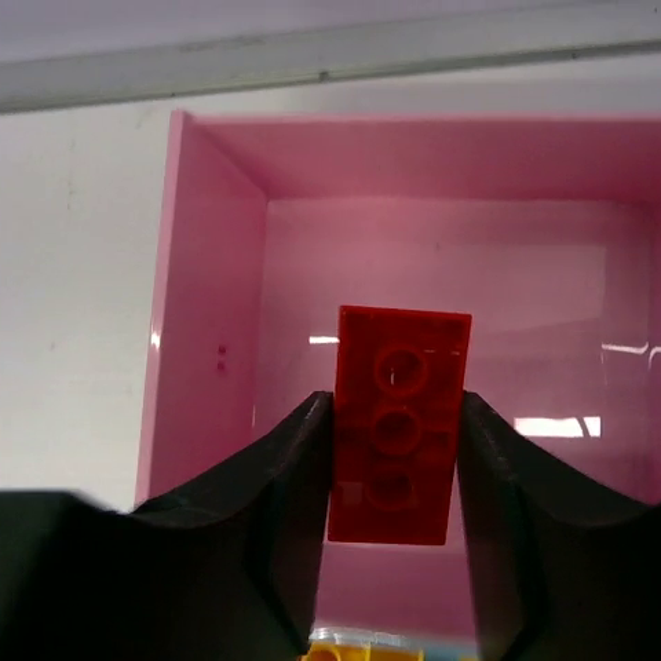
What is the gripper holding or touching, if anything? It is holding a red toy brick.
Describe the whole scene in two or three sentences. A dark gripper holds a red toy brick, with its hollow underside and three round tubes showing, above a pink open container. The container sits on a pale surface, and bright reflections show on its glossy inside. Part of something yellow is visible at the bottom edge of the photo.
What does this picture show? It shows a red toy brick held between two dark gripper fingers over an open pink container.
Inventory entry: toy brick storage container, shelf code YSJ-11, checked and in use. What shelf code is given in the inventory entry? YSJ-11
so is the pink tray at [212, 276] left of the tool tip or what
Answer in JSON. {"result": true}
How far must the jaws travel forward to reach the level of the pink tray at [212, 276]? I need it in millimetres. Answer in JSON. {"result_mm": 51}
